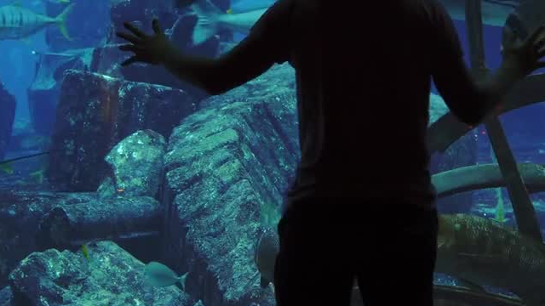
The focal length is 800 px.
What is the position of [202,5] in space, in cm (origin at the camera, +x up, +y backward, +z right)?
(158, -845, -75)

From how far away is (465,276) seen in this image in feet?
9.41

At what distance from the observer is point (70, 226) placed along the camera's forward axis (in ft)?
21.3

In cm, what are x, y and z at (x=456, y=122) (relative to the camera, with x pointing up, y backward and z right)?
(11, -300, 68)

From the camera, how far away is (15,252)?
6.39 meters

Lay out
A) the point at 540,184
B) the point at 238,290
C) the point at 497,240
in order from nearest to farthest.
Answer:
1. the point at 497,240
2. the point at 540,184
3. the point at 238,290

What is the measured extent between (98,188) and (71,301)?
2.16 metres

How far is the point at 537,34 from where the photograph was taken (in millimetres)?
1839

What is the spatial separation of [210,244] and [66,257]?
1.10 meters

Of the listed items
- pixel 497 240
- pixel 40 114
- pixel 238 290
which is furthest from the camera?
pixel 40 114

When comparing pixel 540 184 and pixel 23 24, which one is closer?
pixel 540 184

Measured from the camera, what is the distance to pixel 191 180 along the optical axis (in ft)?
22.0

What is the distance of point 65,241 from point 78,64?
916 cm

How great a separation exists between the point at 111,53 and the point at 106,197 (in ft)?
9.25

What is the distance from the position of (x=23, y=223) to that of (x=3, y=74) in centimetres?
5292

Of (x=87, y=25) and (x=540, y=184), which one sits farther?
(x=87, y=25)

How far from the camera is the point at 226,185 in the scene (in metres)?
6.51

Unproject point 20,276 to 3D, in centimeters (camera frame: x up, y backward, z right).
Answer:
(-89, -570, -181)

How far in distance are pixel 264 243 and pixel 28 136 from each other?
48.3 ft

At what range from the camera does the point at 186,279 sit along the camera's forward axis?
633 cm

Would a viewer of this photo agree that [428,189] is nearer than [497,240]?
Yes

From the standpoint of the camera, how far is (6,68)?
5810 centimetres

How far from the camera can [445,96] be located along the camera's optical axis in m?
1.90
